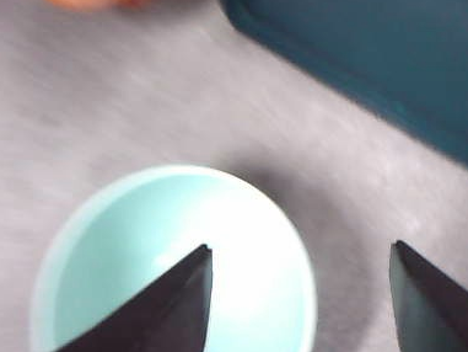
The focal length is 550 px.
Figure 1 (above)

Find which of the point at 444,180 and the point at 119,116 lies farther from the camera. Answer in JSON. {"value": "point at 119,116"}
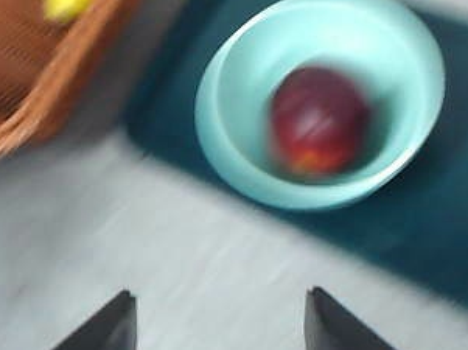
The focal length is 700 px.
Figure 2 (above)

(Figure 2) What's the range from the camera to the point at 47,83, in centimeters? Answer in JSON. {"value_cm": 40.0}
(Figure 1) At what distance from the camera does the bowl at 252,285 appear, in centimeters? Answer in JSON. {"value_cm": 28.8}
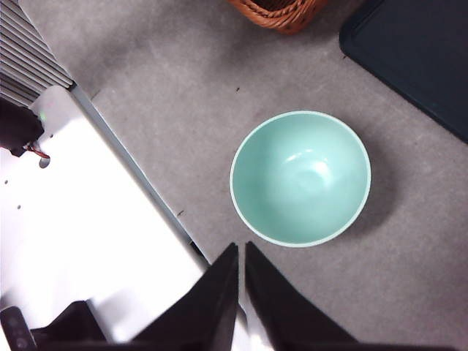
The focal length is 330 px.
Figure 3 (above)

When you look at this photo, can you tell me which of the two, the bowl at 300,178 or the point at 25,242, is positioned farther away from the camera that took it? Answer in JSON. {"value": "point at 25,242"}
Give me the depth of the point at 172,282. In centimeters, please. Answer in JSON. {"value_cm": 34.8}
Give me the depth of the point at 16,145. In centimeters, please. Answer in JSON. {"value_cm": 45.6}
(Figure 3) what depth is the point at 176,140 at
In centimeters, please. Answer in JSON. {"value_cm": 39.6}
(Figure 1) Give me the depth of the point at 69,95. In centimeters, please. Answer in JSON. {"value_cm": 34.1}
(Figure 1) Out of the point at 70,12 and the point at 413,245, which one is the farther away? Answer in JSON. {"value": "point at 70,12"}
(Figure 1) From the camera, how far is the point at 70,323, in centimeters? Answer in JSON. {"value_cm": 25.2}
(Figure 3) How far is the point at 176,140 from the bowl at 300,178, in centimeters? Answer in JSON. {"value_cm": 15.9}
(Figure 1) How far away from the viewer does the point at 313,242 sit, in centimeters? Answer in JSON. {"value_cm": 28.6}
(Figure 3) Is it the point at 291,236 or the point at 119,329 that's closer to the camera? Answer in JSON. {"value": "point at 291,236"}
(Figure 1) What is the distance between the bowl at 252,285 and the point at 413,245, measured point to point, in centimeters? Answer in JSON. {"value_cm": 8.4}
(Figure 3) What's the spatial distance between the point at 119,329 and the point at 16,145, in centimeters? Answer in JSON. {"value_cm": 29.2}
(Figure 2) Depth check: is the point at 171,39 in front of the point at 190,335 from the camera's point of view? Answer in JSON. {"value": false}
